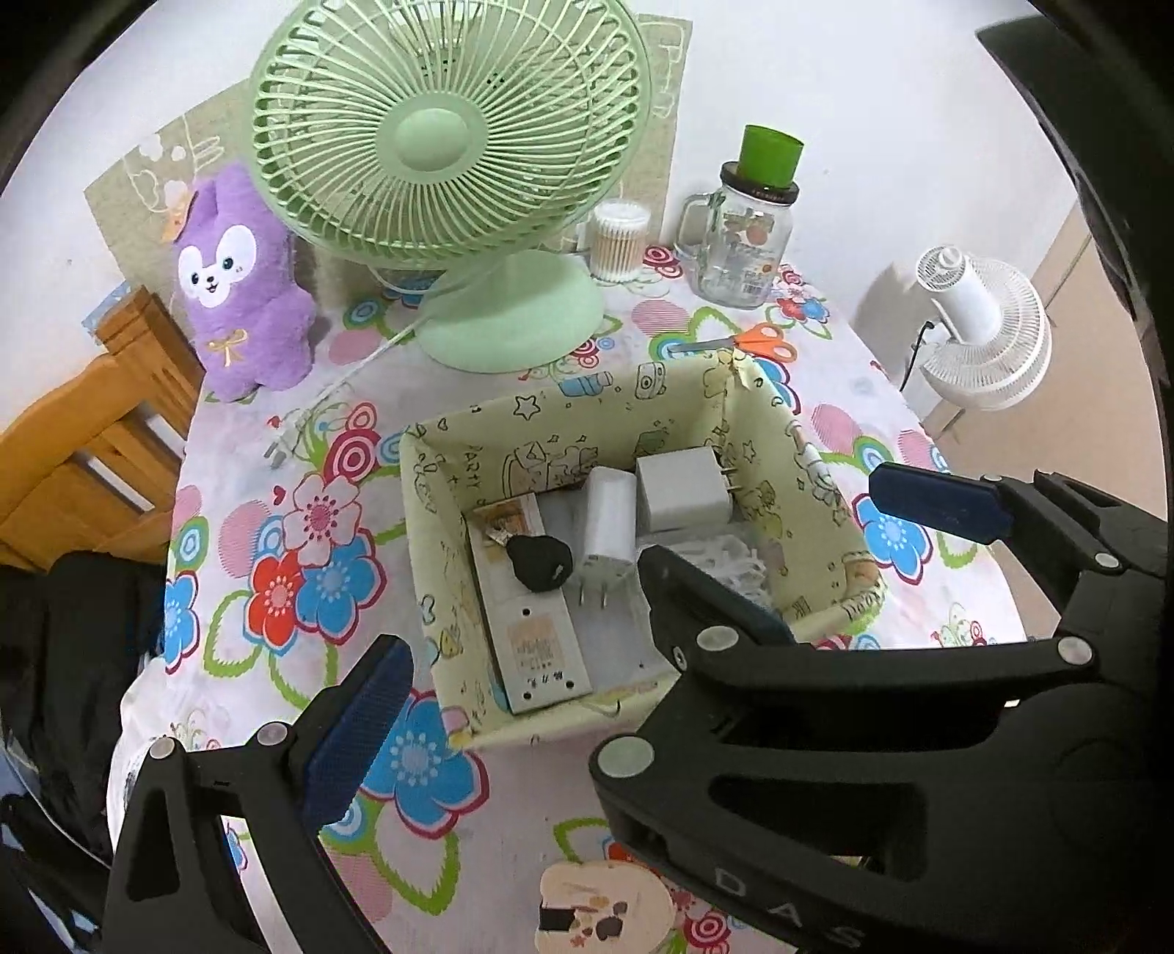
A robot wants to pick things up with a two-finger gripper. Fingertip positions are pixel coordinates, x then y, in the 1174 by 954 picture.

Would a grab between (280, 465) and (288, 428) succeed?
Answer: No

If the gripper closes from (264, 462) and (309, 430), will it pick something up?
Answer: Yes

